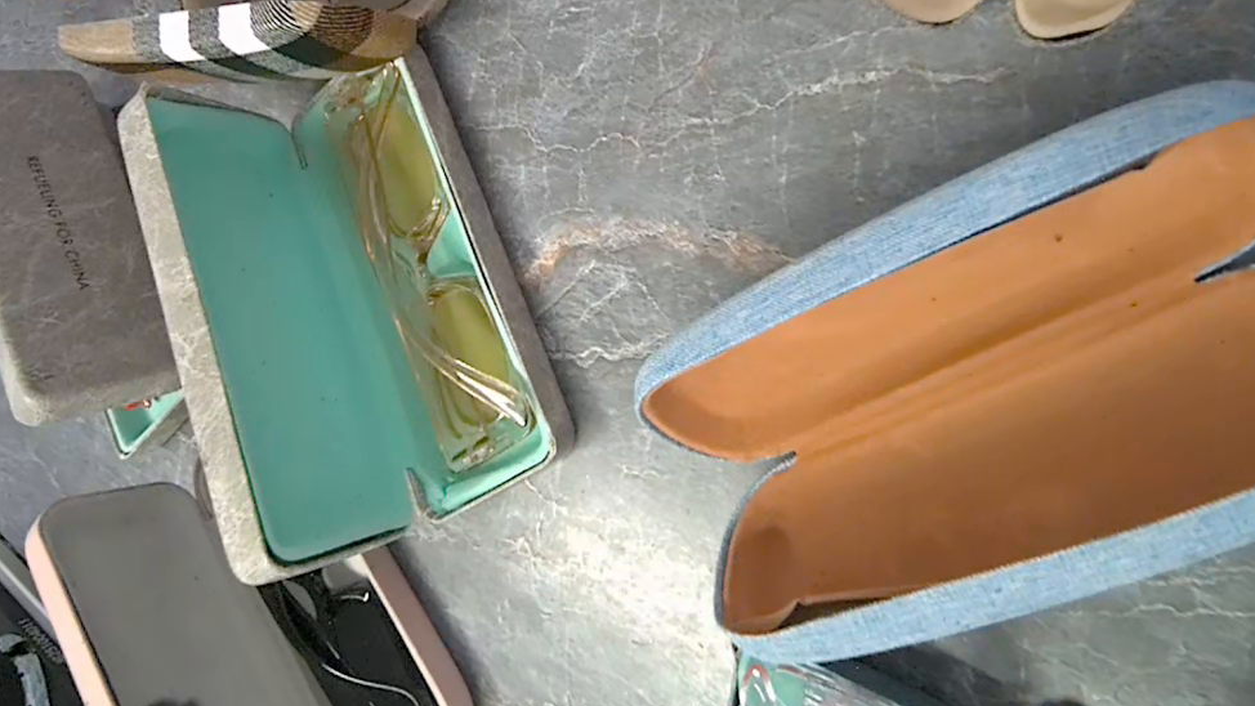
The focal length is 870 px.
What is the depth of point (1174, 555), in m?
0.171
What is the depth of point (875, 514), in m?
0.231
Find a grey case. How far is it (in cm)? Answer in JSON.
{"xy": [17, 129], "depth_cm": 37.8}
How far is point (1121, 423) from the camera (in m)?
0.201
